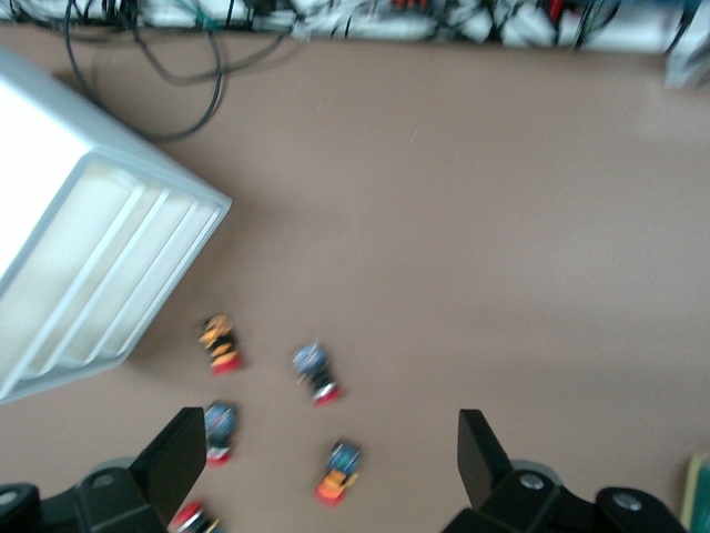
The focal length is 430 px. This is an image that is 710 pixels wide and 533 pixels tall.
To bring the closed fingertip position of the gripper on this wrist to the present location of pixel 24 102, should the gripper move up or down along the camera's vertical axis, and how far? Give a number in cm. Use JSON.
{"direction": "up", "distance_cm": 19.3}

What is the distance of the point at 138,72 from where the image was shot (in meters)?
0.625

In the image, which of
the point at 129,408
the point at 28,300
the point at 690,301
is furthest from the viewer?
the point at 129,408

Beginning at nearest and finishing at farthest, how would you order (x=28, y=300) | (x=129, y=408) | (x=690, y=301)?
(x=28, y=300) < (x=690, y=301) < (x=129, y=408)

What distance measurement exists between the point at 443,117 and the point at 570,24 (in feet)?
0.680

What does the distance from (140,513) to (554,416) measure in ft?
1.950

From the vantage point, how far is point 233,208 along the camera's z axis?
0.612 meters

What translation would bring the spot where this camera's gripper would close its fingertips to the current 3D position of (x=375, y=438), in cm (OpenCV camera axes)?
(3.4, 16.8, 42.9)

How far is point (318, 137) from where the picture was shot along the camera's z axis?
604 millimetres

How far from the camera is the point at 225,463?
611 millimetres

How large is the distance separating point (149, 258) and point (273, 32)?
14.26 inches

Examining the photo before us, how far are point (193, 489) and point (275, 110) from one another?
1.820 ft

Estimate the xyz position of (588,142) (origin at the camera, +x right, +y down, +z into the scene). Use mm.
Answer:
(310, -173, 575)

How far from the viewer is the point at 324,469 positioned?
0.599m

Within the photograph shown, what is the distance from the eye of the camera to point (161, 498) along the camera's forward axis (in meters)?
0.118

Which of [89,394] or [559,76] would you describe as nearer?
[559,76]

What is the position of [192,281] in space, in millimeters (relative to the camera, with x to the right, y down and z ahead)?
(-239, 15, 617)

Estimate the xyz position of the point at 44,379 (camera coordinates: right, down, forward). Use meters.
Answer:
(-0.352, 0.121, 0.479)

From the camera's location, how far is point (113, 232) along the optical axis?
1.336ft

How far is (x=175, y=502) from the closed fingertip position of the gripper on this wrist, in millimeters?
58

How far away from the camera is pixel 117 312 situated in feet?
1.743

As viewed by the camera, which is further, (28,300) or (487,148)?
(487,148)

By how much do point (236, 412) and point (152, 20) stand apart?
57.7 cm

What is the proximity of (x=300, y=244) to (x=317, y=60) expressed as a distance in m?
0.262

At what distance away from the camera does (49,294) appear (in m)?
0.397

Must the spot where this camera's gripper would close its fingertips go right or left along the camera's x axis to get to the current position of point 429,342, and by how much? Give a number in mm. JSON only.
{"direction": "right", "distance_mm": 108}
